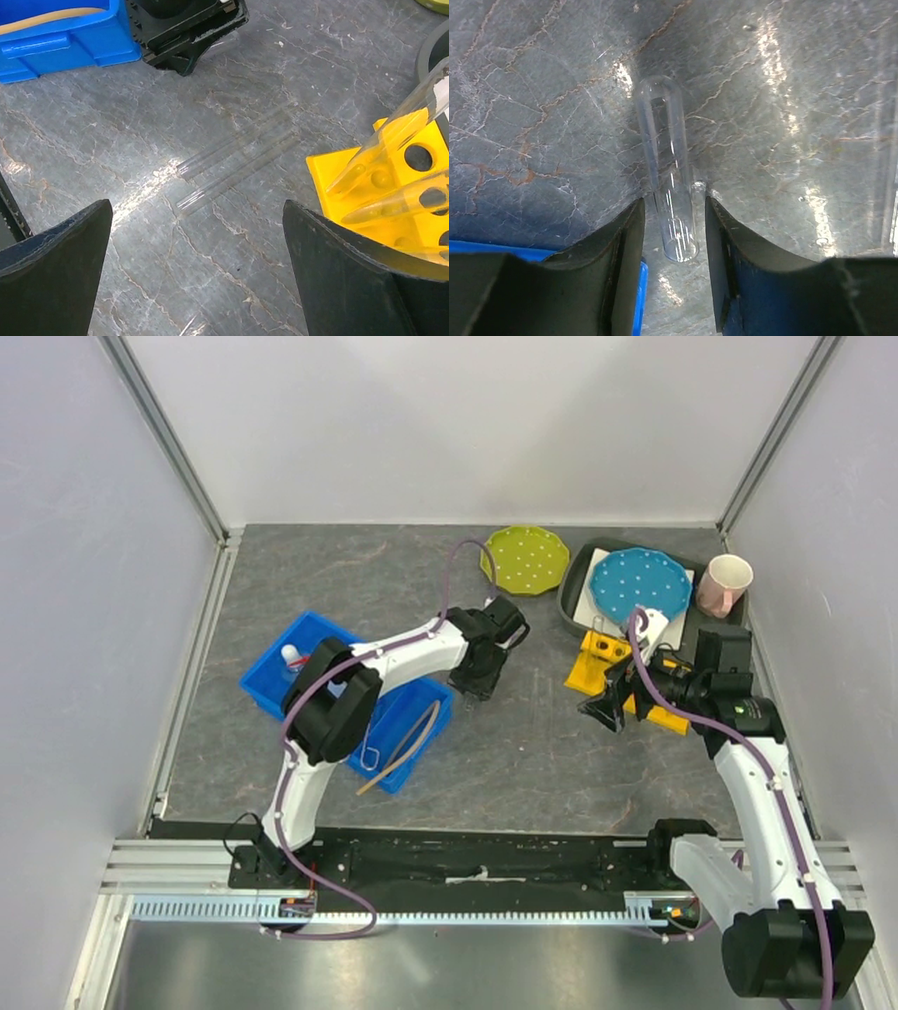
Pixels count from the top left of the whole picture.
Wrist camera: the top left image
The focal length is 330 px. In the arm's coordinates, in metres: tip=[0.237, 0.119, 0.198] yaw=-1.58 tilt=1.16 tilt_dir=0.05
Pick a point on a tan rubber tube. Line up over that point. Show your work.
Tan rubber tube: pixel (19, 22)
Going straight down, the gripper lands at: (223, 238)
Gap right in the picture ≈ -0.179 m
Gap up in the picture ≈ 0.193 m
Picture right, in the arm's axes = (cos(yaw), sin(yaw)) = (cos(-1.58), sin(-1.58)) = (-0.009, -1.000)
Picture up, in the arm's axes = (-sin(yaw), cos(yaw)) = (1.000, -0.009)
Move = gap right × picture right + gap up × picture up = -0.179 × (-0.009, -1.000) + 0.193 × (1.000, -0.009) = (0.195, 0.177) m
New position = tip + move = (0.237, 0.119) + (0.195, 0.177) = (0.432, 0.296) m
Distance to move = √(0.195² + 0.177²) = 0.263 m
Lined up before the move (within 0.02 m)? 0.263 ≥ 0.02, so no
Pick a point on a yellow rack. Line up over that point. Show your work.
Yellow rack: pixel (324, 167)
Going straight down, the gripper lands at: (223, 238)
Gap right in the picture ≈ 0.101 m
Gap up in the picture ≈ 0.064 m
Picture right, in the arm's axes = (cos(yaw), sin(yaw)) = (cos(-1.58), sin(-1.58)) = (-0.009, -1.000)
Picture up, in the arm's axes = (-sin(yaw), cos(yaw)) = (1.000, -0.009)
Move = gap right × picture right + gap up × picture up = 0.101 × (-0.009, -1.000) + 0.064 × (1.000, -0.009) = (0.063, -0.102) m
New position = tip + move = (0.237, 0.119) + (0.063, -0.102) = (0.300, 0.017) m
Distance to move = √(0.063² + (-0.102)²) = 0.120 m
Lined up before the move (within 0.02 m)? 0.120 ≥ 0.02, so no
